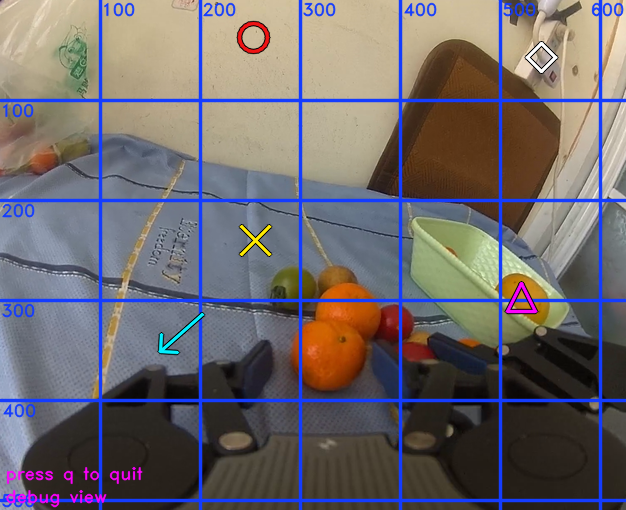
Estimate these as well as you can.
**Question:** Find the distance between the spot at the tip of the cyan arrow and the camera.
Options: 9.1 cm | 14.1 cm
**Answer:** 14.1 cm

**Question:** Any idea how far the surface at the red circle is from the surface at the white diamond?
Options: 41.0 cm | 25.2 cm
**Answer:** 41.0 cm

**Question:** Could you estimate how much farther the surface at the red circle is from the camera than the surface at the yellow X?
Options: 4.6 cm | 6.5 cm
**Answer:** 4.6 cm

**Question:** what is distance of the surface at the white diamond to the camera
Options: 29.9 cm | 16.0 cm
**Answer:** 29.9 cm

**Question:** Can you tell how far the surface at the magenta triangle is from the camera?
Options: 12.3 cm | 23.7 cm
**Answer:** 23.7 cm

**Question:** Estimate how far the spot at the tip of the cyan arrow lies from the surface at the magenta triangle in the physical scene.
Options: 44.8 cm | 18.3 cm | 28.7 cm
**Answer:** 28.7 cm

